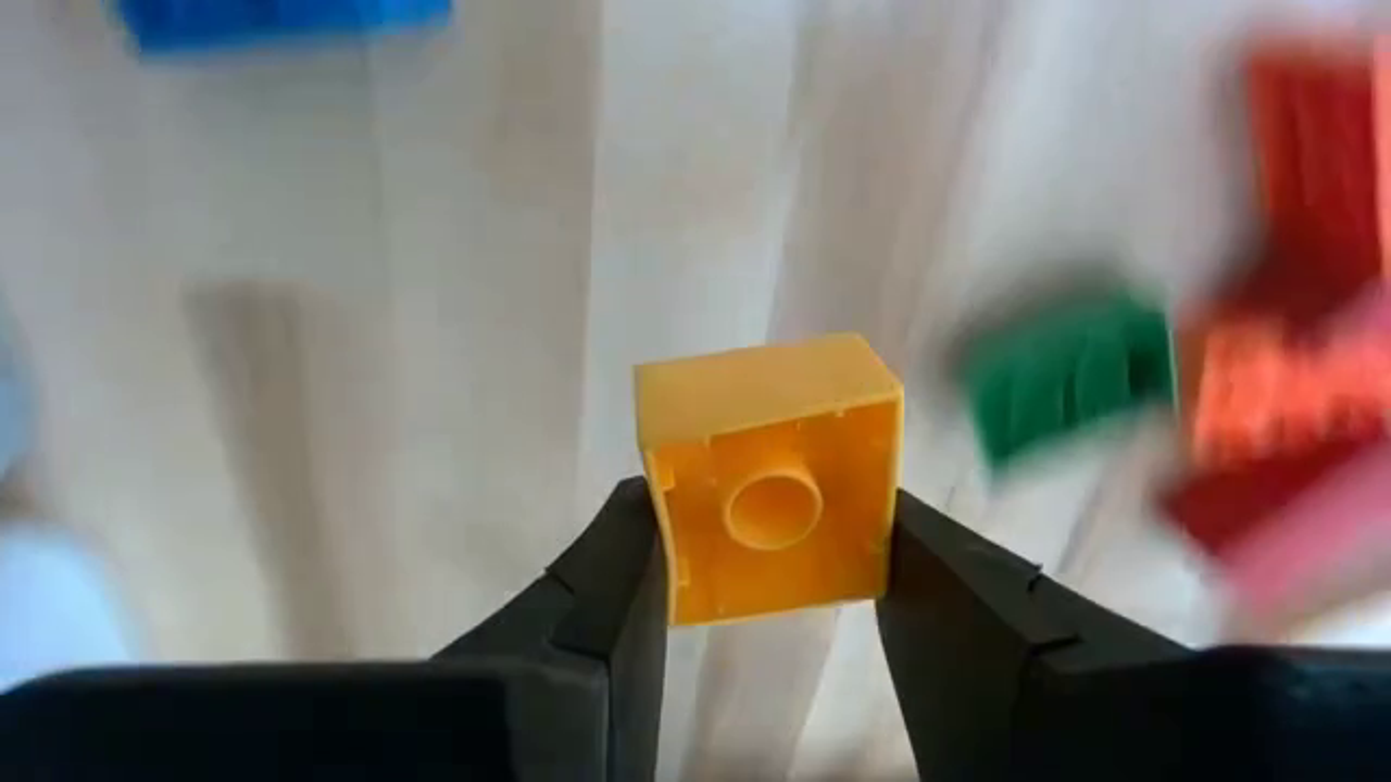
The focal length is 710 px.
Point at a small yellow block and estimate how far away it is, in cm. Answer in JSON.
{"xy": [766, 505], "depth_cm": 8.9}
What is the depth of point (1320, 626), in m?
0.251
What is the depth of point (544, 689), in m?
0.050
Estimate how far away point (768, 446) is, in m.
0.085
